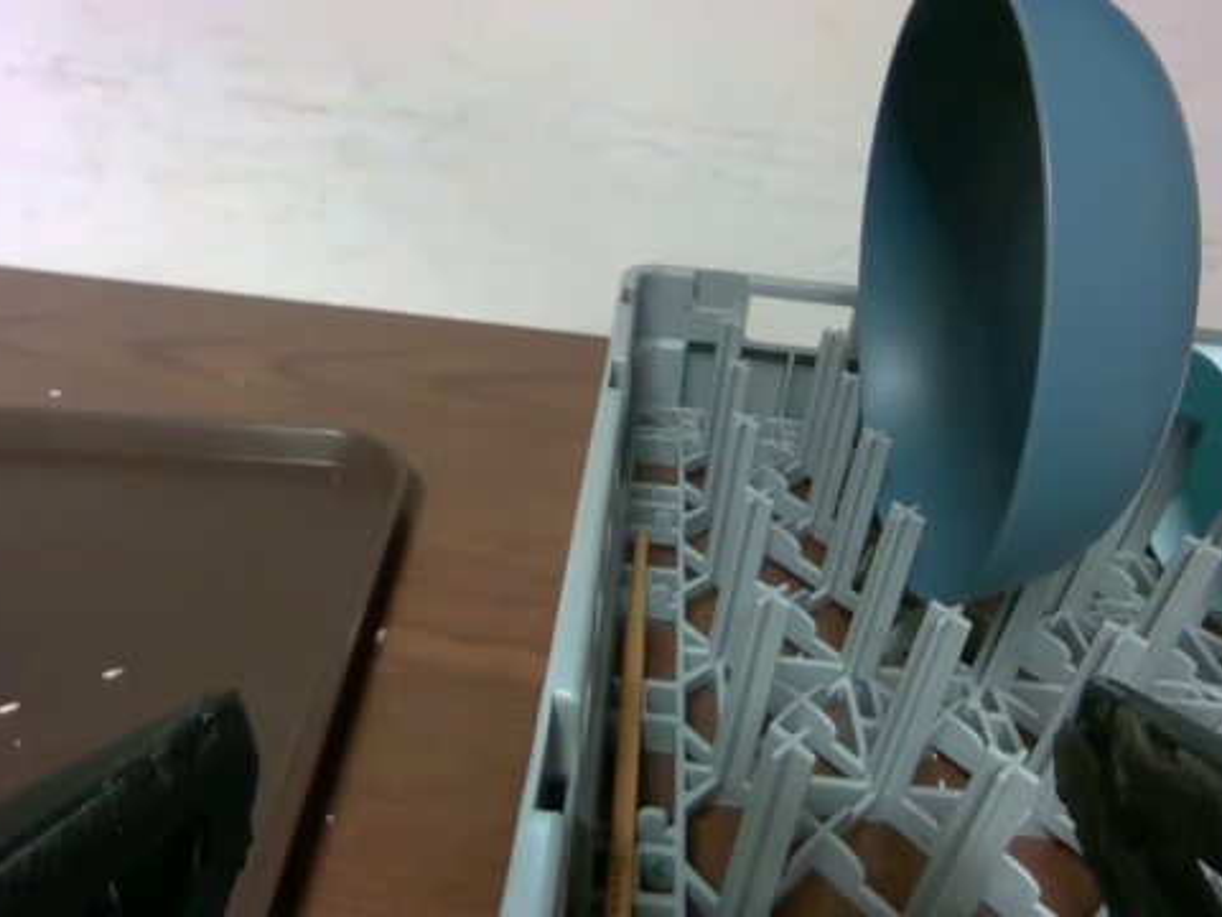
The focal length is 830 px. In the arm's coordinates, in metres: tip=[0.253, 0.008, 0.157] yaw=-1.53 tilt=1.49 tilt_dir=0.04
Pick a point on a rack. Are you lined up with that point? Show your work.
Rack: pixel (678, 294)
Where the gripper would land if lowered straight down: below the image
Gap right in the image ≈ 0.022 m
Gap up in the image ≈ 0.384 m
Image right, in the arm's axes = (cos(yaw), sin(yaw)) = (cos(-1.53), sin(-1.53)) = (0.041, -0.999)
Image up, in the arm's axes = (-sin(yaw), cos(yaw)) = (0.999, 0.041)
Move = gap right · image right + gap up · image up = 0.022 · (0.041, -0.999) + 0.384 · (0.999, 0.041) = (0.385, -0.006) m
Target = tip + move = (0.253, 0.008) + (0.385, -0.006) = (0.638, 0.002) m
Distance to move = √(0.385² + (-0.006)²) = 0.385 m
Lined up (within 0.02 m)? 0.385 ≥ 0.02, so no
